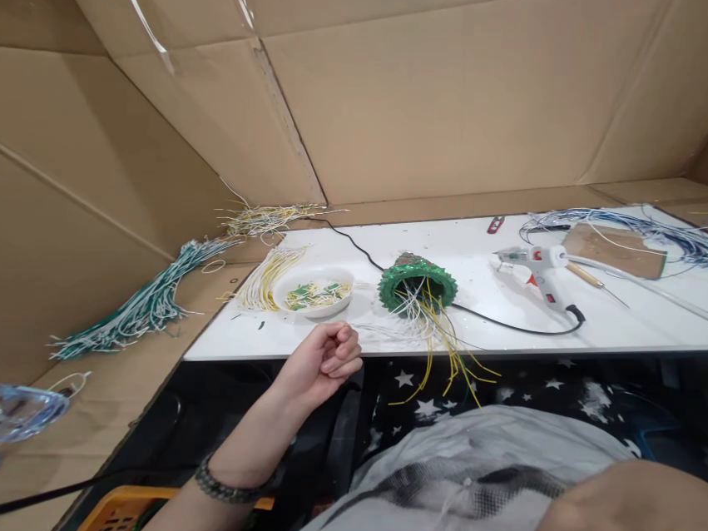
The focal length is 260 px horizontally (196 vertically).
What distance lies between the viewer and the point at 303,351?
0.273 m

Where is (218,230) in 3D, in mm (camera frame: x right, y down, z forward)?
(-324, -113, 708)

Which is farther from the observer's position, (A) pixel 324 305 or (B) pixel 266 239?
(B) pixel 266 239

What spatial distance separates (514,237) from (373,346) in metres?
0.382

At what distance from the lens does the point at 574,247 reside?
0.390 m

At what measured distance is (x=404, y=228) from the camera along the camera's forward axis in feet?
1.955

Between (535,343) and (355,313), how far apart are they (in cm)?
23.5

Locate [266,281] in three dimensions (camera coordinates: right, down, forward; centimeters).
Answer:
(-14.7, 3.7, 48.5)

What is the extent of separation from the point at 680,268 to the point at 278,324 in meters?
0.600

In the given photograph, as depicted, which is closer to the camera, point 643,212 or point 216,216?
point 643,212

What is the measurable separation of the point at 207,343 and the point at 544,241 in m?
0.593

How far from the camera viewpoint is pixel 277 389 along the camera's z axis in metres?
0.262

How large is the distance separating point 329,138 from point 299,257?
390 mm

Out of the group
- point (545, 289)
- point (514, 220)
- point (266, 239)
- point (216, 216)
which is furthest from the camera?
point (216, 216)

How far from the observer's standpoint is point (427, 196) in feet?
2.394

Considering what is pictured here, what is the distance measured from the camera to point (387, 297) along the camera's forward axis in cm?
33.3

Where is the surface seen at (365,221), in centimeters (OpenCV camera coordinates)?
(3.3, -15.0, 66.7)

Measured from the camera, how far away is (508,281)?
0.373m

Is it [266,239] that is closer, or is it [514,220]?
[514,220]

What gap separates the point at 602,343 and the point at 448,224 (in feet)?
1.311

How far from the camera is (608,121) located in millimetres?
496

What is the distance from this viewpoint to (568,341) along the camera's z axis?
267 mm

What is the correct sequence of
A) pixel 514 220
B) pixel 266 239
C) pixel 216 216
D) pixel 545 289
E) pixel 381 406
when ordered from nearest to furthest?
pixel 545 289
pixel 381 406
pixel 514 220
pixel 266 239
pixel 216 216
